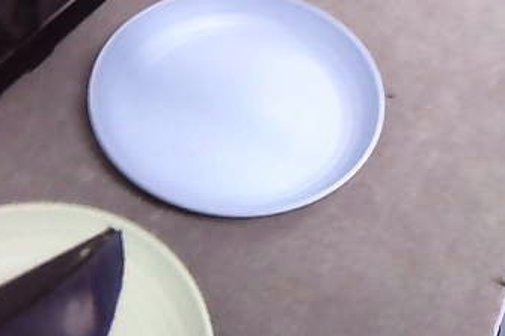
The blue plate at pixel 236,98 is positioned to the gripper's left.
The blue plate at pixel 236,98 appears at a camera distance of 49.6cm.
